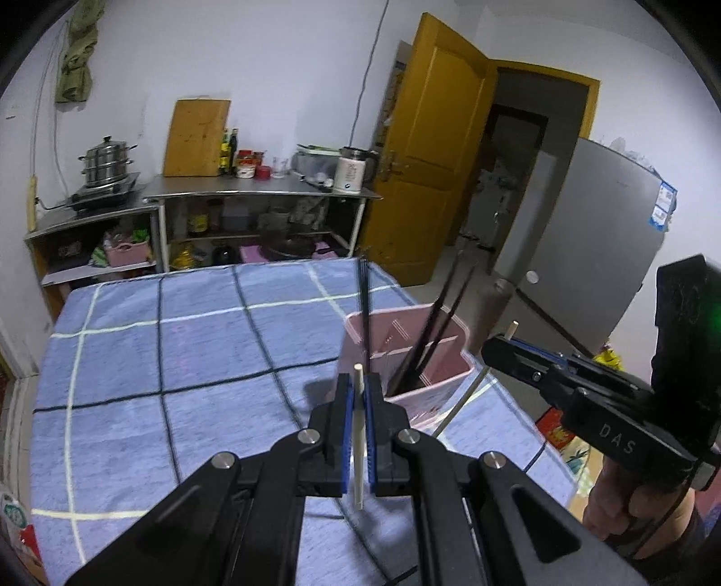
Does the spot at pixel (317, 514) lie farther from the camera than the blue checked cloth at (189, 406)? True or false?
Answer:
false
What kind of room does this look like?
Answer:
A home kitchen
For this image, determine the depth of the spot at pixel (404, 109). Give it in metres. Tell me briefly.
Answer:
Somewhere near 1.225 m.
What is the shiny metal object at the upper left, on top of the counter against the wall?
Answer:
A stacked steel cooking pot
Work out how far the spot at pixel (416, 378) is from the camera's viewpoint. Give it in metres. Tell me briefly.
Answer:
0.298 m from the camera.
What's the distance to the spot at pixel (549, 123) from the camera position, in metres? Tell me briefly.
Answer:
Somewhere near 1.832 m.
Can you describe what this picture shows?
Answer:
A black gripper holds a light-coloured stick over a table with a blue checked cloth, near a pink basket holding black sticks, with a counter and an open wooden door behind.
